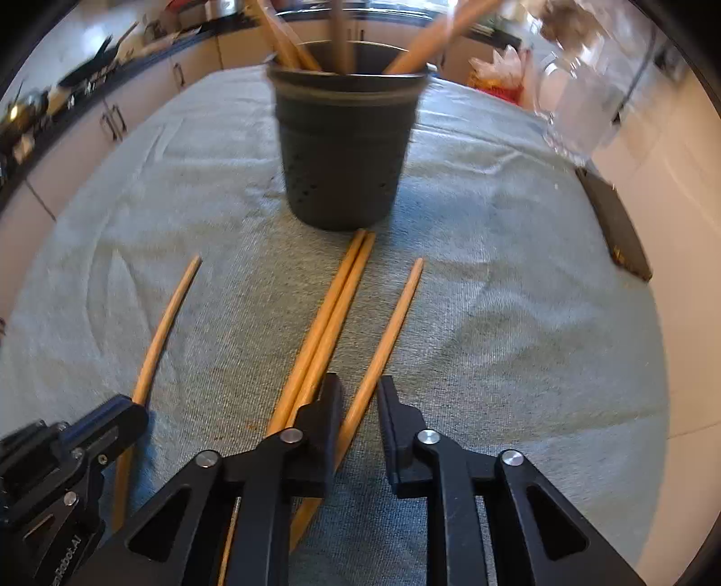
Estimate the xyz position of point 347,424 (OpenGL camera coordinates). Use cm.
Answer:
(-0.4, -5.1, -11.8)

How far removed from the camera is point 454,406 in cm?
12.6

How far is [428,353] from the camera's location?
13.6cm

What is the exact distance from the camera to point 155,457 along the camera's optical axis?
10.3cm

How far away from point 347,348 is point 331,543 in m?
0.099

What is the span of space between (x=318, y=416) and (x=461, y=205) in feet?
0.565

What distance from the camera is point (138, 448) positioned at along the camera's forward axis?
0.340 ft

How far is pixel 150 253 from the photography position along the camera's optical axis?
15.4 cm

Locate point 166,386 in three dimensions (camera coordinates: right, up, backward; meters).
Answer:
(-0.102, -0.041, -0.120)

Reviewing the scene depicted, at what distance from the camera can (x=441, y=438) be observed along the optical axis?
0.251 ft

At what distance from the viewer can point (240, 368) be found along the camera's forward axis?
0.128 meters

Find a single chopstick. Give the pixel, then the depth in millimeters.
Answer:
[397, 311], 142 millimeters

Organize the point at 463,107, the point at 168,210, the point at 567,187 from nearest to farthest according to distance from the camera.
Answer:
the point at 168,210 → the point at 567,187 → the point at 463,107

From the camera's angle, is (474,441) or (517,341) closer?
(474,441)

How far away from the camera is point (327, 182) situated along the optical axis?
127 mm

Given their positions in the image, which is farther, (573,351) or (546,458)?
(573,351)

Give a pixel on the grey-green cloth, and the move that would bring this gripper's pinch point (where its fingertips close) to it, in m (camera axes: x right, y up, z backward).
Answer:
(518, 315), offset (0.098, 0.034, -0.019)

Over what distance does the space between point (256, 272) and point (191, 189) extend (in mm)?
112

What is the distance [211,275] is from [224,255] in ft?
0.050
